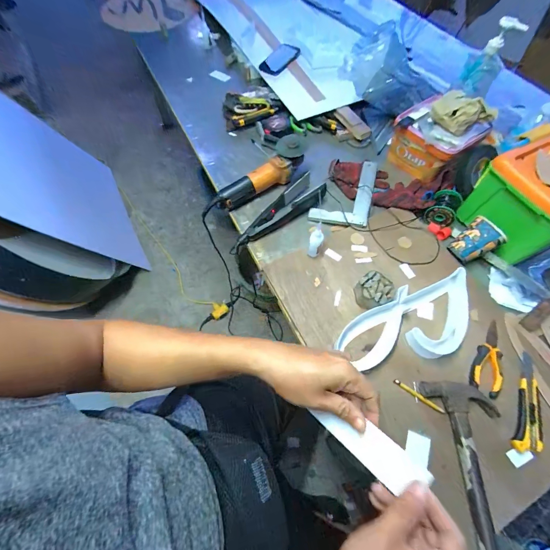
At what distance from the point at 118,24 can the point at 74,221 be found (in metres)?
1.099

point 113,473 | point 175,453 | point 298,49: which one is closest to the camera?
point 113,473

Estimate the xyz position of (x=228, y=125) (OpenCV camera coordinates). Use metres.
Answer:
(-0.150, -0.487, 0.888)

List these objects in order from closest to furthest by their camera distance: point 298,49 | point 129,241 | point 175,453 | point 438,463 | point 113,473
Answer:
point 113,473, point 175,453, point 438,463, point 298,49, point 129,241

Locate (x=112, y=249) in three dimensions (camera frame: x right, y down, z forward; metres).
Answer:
(-1.023, -0.161, 1.719)

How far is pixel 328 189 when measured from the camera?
75.1 cm

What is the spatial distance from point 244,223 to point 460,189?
567 millimetres

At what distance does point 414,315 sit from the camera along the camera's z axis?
591 mm

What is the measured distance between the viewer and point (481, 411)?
0.502 meters

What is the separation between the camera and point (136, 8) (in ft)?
3.818

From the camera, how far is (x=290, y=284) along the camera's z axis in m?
0.635

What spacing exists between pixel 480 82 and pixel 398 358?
2.530 ft

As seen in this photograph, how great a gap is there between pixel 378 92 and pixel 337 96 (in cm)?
24.9

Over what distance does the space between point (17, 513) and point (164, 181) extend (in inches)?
70.15

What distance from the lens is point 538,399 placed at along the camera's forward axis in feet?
1.626

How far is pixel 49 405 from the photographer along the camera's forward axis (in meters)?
0.243

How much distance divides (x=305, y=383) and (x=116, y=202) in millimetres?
1848

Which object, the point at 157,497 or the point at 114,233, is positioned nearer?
the point at 157,497

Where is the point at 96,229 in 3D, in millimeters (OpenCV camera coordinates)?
(-1142, -290, 1749)

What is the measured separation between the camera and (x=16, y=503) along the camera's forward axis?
17.6 cm

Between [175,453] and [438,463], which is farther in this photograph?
[438,463]

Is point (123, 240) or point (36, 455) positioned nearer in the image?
point (36, 455)

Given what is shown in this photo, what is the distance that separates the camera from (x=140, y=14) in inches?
45.41
